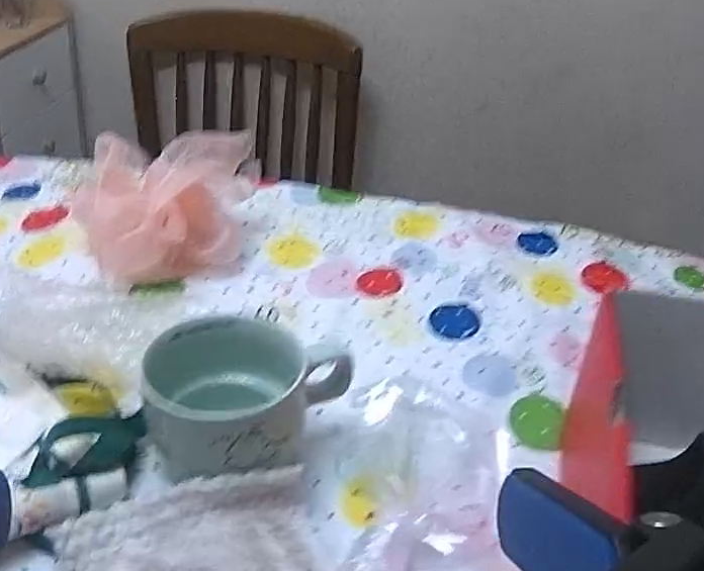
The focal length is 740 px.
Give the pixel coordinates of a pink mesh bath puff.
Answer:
[159, 216]

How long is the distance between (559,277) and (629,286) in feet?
0.20

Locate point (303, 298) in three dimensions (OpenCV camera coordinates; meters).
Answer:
(-0.036, 0.010, 0.560)

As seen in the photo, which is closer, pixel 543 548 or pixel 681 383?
pixel 543 548

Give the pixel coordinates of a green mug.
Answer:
(230, 393)

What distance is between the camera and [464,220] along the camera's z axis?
67.2 centimetres

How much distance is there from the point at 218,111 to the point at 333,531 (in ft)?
3.63

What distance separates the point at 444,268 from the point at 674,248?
969 mm

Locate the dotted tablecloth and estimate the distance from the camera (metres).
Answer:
(437, 257), 0.621 metres

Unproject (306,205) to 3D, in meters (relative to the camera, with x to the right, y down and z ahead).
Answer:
(-0.040, -0.072, 0.683)

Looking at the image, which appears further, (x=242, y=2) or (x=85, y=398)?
(x=242, y=2)

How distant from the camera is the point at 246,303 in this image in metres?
0.55

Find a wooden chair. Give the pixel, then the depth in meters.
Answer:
(245, 85), 1.321 meters

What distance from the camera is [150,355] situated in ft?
1.26

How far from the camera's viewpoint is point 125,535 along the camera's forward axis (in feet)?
1.11

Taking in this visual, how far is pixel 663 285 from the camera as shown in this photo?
603 millimetres

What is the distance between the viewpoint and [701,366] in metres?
0.41

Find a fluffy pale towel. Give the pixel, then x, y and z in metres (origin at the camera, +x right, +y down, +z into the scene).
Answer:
(199, 560), at (-0.068, 0.127, 0.328)

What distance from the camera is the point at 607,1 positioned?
3.855ft

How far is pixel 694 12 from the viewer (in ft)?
3.80

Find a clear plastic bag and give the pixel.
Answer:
[417,459]

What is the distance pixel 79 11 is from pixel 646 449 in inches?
49.92

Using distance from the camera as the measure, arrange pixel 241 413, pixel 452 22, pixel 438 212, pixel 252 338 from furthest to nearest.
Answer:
pixel 452 22 > pixel 438 212 > pixel 252 338 > pixel 241 413
